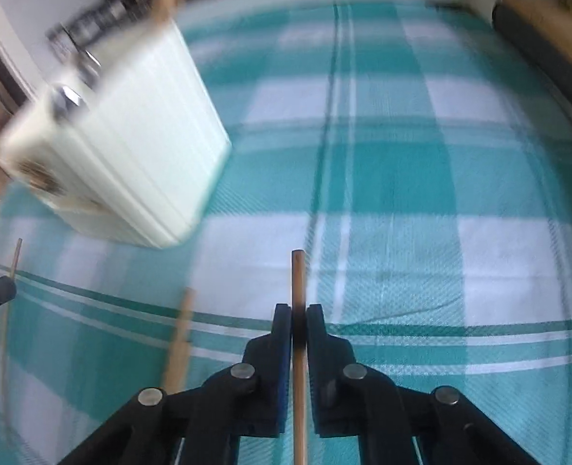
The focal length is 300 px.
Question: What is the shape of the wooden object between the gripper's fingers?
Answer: It is long, thin and straight.

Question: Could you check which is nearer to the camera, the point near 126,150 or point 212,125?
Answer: the point near 126,150

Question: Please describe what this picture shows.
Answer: A black gripper is positioned around a thin wooden stick above a teal and white checked cloth, with another wooden stick and a white container nearby.

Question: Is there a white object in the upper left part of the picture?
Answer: Yes, a white object is visible there.

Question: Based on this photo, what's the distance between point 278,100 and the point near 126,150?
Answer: around 17.7 centimetres

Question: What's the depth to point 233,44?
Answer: around 38.7 centimetres

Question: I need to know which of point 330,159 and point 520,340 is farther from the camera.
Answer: point 330,159

